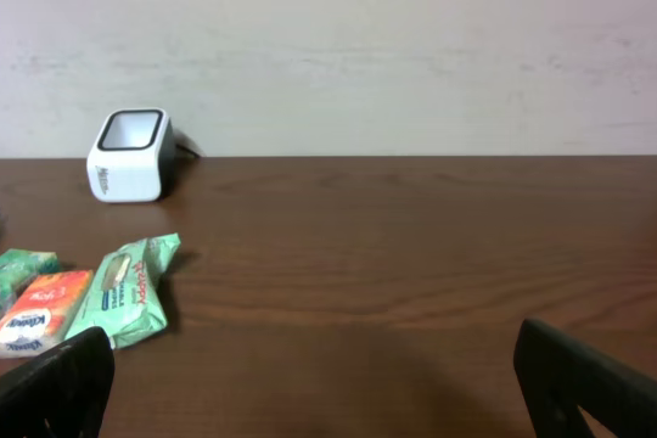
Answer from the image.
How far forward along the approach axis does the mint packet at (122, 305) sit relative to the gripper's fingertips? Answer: Close to 16.6cm.
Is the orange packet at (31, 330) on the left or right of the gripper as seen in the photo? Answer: Left, I think.
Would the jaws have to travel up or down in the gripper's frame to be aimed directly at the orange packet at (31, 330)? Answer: Shift down.
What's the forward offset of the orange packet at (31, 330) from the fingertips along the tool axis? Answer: Something like 14.9cm.
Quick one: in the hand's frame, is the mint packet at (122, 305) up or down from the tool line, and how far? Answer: You'd move 11.0cm down.
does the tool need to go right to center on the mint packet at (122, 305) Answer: Nope.
